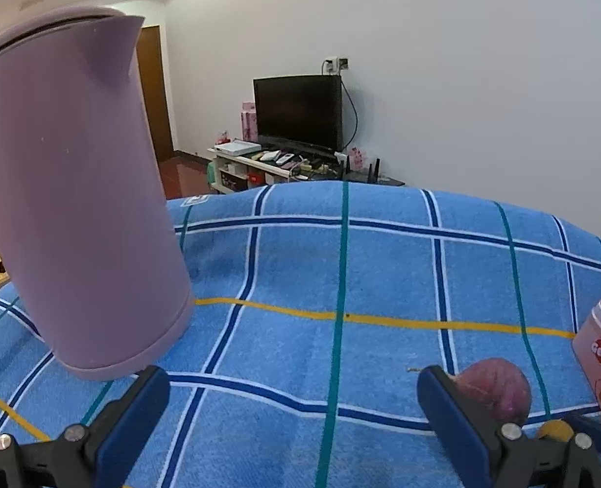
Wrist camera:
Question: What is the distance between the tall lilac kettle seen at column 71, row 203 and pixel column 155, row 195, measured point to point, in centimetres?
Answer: around 6.3 centimetres

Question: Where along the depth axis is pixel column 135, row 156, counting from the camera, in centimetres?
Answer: around 15.1 centimetres

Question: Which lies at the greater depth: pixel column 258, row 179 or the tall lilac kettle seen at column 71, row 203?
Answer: pixel column 258, row 179

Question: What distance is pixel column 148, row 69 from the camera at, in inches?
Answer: around 127.1 inches

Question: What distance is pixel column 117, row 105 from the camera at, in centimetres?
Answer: around 12.6 centimetres

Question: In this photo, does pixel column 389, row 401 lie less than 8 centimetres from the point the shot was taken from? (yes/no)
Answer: no

